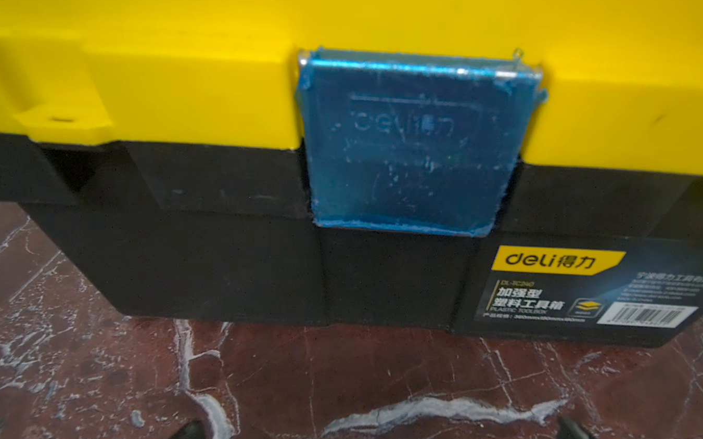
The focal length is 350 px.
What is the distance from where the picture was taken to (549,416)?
0.17 metres

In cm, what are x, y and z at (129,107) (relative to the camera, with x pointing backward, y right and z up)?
(-11.0, -6.5, 3.0)

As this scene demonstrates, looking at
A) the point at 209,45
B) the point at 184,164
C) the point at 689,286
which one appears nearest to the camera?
the point at 209,45

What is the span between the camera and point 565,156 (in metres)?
0.10

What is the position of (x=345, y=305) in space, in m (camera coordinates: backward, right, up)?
(-0.189, -0.003, -0.044)

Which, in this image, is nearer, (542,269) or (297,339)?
(542,269)

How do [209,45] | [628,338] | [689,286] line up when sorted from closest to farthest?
[209,45] → [689,286] → [628,338]

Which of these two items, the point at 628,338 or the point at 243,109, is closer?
the point at 243,109

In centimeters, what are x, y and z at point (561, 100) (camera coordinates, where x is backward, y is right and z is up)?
(-9.2, 5.8, 3.0)

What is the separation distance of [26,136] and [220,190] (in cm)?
6.0

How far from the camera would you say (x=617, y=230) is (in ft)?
0.39

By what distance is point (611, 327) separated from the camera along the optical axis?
180mm

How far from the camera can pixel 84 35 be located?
0.11m

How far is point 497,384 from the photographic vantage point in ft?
0.61

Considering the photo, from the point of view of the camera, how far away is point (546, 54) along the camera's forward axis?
94 millimetres

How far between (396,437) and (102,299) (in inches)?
7.93

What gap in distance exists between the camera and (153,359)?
0.21 m

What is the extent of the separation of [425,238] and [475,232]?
1.06 inches

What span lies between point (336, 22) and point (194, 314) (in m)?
0.17

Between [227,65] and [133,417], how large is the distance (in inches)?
7.00

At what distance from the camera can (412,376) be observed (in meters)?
0.19

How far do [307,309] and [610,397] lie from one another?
6.86 inches

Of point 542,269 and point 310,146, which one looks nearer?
point 310,146
